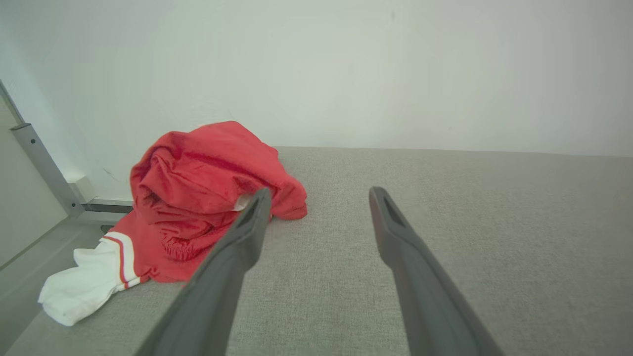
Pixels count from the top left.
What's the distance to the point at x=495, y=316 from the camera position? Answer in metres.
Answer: 0.192 m or so.
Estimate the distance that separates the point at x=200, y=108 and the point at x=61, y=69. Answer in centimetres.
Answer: I get 39.1 cm.
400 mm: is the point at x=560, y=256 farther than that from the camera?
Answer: no
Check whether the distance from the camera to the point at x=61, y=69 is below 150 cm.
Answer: yes
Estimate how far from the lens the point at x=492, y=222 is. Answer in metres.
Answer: That's 0.275 m.
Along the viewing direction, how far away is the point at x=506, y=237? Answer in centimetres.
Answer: 25.7 cm from the camera.
